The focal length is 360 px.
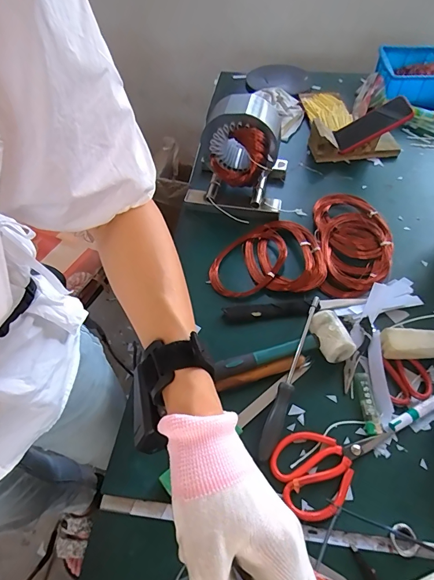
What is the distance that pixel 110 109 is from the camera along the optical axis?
23.3 cm

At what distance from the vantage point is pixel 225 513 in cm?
20.2

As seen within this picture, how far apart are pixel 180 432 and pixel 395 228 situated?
0.656 m

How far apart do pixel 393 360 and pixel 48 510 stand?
2.568 ft

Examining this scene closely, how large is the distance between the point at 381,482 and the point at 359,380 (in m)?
0.129

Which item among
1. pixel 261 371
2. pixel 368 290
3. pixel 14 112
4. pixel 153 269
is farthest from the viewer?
pixel 368 290

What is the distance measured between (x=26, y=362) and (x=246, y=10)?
1420mm

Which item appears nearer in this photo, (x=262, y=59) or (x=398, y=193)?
(x=398, y=193)

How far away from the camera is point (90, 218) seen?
0.893 ft

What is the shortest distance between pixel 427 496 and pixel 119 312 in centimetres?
77.4

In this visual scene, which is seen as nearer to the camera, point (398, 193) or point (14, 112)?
point (14, 112)

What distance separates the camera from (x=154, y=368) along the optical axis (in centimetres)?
25.9

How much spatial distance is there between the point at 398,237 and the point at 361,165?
218 mm

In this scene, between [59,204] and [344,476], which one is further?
[344,476]

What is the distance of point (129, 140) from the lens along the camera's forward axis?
264 millimetres

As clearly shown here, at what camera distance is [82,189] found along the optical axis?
0.783 ft

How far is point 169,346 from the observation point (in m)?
0.260

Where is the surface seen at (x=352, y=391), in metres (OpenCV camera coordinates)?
(0.193, 0.145, 0.518)

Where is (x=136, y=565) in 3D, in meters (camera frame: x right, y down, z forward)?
(-0.090, 0.304, 0.405)

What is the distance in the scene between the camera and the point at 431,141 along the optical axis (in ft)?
2.890

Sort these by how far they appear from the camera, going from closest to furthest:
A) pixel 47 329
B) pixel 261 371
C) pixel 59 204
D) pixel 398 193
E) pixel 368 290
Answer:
1. pixel 59 204
2. pixel 47 329
3. pixel 261 371
4. pixel 368 290
5. pixel 398 193

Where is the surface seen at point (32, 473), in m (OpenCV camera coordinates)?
(-0.320, 0.317, 0.630)

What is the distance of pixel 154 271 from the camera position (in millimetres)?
288
